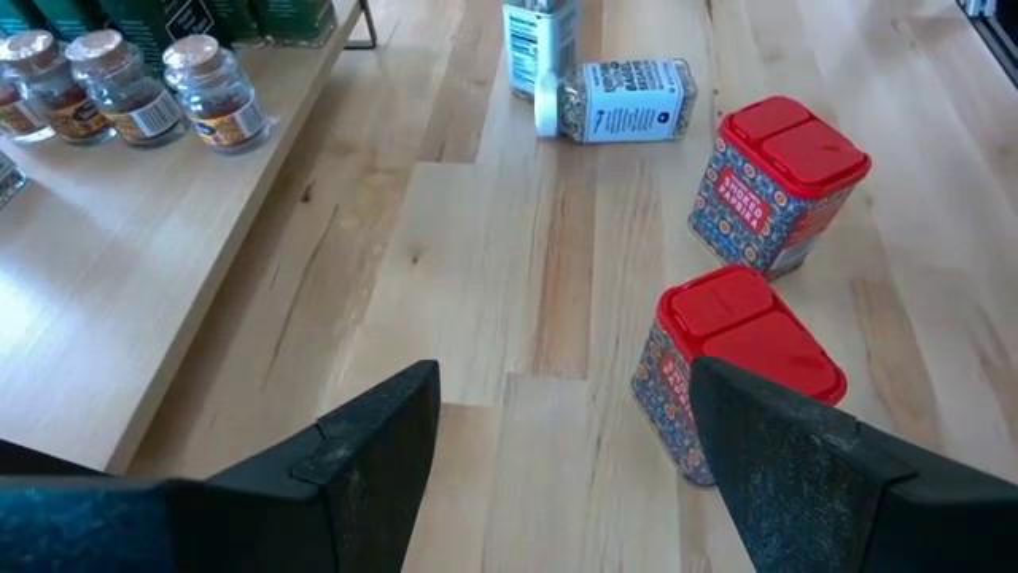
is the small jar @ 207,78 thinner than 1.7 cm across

no

